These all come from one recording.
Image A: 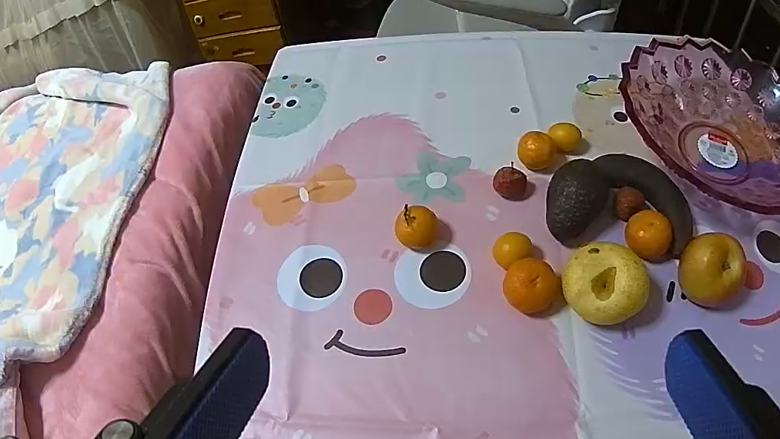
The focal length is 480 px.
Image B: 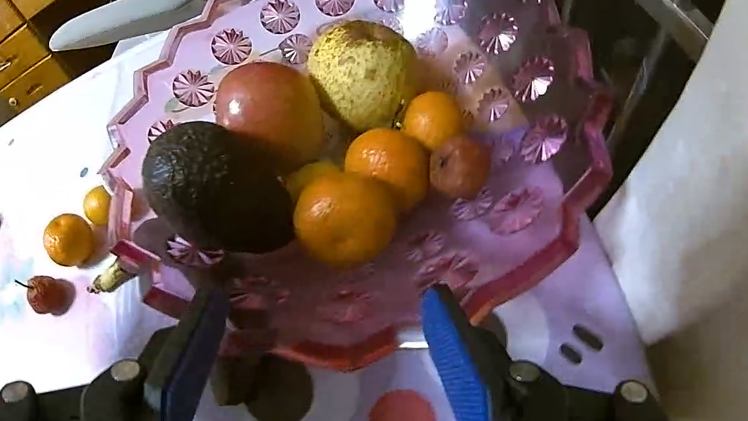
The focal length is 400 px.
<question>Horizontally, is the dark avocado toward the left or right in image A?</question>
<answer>right</answer>
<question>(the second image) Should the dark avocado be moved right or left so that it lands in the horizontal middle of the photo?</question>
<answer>right</answer>
